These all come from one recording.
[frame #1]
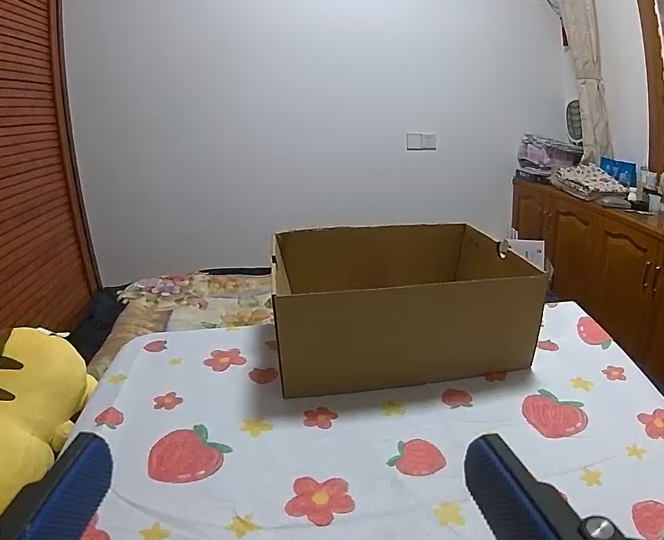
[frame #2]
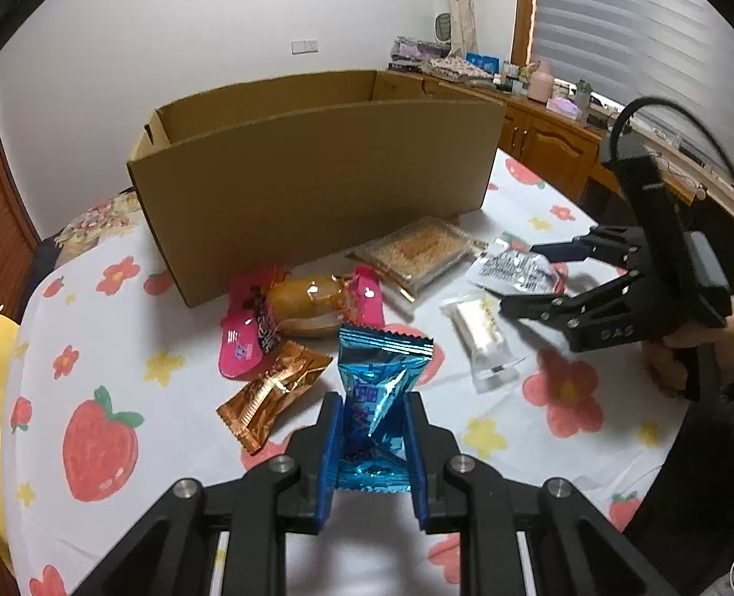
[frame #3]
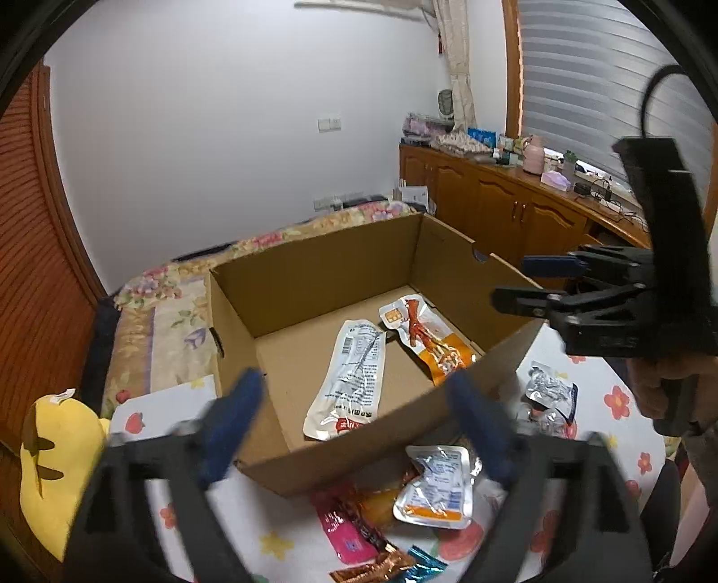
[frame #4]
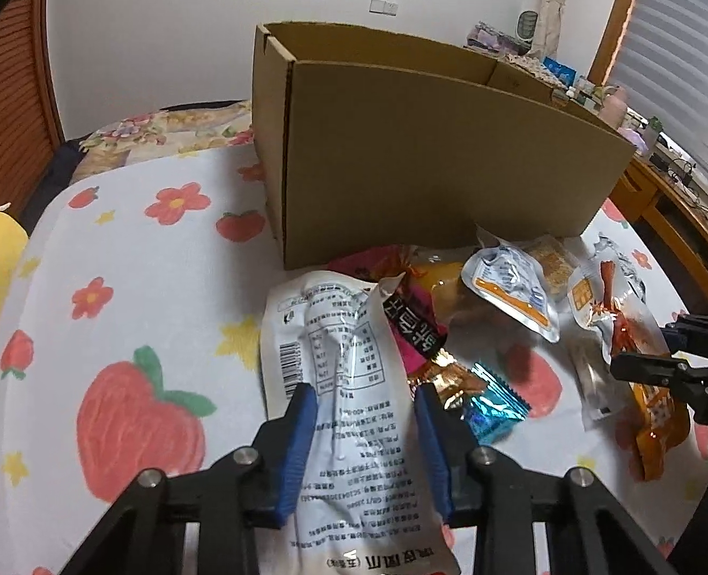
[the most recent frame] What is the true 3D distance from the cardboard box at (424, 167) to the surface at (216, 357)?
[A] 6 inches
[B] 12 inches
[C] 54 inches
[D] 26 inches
A
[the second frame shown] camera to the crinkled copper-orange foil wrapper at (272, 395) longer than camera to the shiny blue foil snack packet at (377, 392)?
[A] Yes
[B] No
A
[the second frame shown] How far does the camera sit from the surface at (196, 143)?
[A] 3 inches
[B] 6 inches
B
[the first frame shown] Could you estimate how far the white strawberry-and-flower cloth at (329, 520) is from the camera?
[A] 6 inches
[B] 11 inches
B
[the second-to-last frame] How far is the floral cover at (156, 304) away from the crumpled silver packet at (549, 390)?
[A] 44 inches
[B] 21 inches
A
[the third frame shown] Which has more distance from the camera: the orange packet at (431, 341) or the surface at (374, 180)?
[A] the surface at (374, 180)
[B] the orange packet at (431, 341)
A
